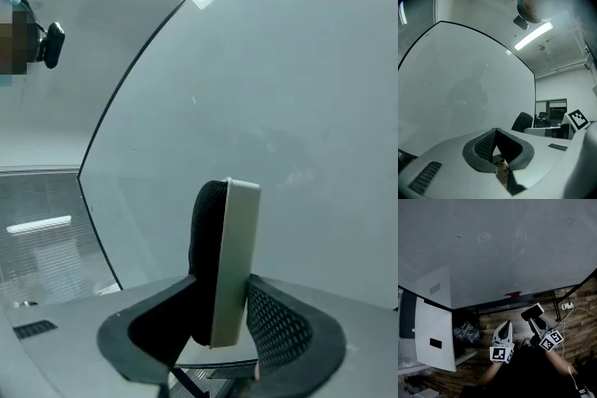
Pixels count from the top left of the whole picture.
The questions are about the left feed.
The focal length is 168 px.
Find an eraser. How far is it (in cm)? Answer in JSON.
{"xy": [225, 252], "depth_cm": 9.1}
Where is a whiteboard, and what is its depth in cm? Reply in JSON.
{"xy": [346, 118], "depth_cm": 19.1}
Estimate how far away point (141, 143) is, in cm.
37.1
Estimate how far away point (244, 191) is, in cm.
9.3
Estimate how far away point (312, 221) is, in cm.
22.2
